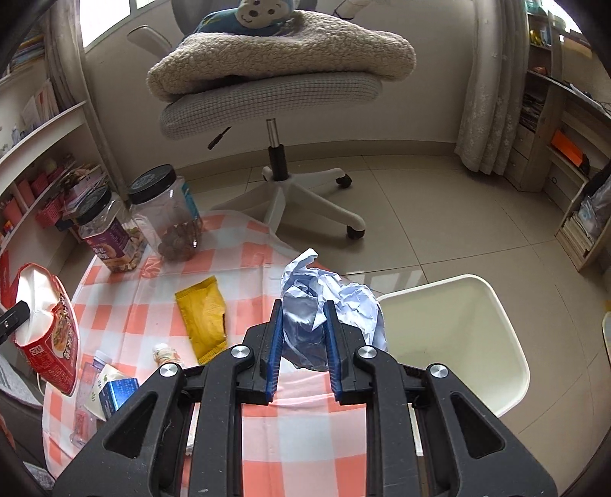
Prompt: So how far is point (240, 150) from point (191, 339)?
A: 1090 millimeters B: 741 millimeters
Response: A

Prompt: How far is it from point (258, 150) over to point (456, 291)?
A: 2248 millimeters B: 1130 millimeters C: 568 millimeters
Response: B

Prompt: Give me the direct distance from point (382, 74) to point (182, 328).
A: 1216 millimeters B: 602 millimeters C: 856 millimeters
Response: B

